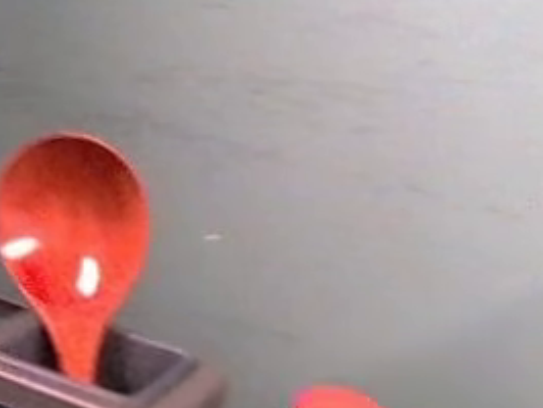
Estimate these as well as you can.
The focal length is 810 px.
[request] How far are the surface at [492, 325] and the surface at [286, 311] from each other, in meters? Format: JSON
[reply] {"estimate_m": 0.203}
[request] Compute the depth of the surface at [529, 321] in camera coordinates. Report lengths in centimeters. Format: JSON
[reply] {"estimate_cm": 79.1}
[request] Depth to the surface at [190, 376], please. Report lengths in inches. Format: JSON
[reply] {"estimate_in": 10.9}
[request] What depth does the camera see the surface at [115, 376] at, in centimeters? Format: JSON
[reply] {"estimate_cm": 30.1}
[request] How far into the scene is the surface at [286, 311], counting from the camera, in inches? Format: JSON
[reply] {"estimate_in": 33.9}
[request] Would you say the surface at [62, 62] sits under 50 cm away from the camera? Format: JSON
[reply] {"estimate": false}
